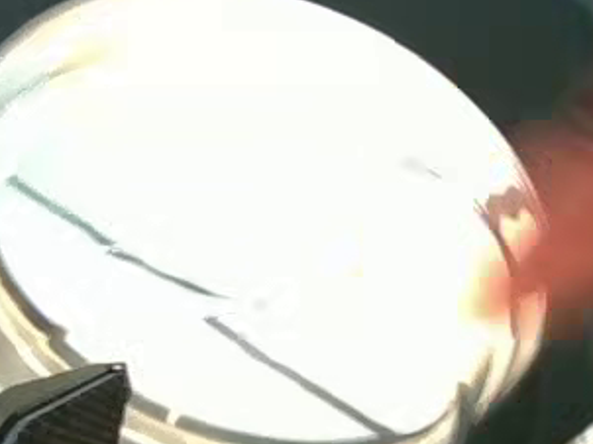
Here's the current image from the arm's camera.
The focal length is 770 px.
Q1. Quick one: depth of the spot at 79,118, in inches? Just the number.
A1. 13

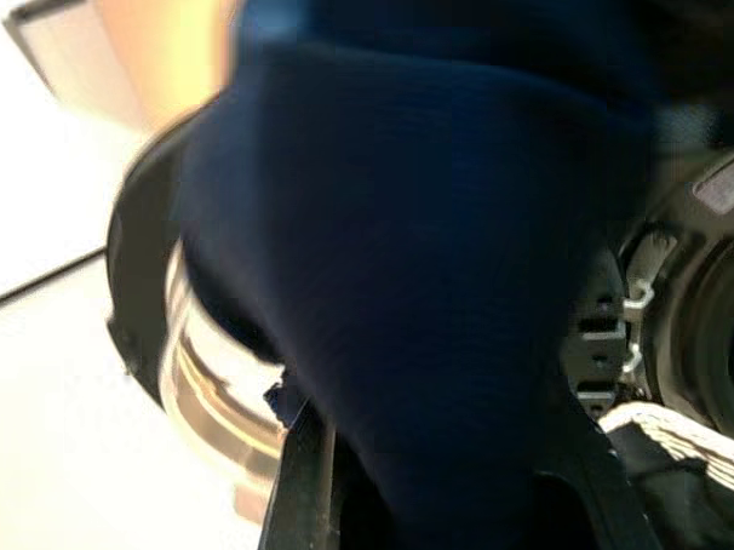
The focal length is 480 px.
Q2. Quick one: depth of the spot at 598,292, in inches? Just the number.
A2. 12

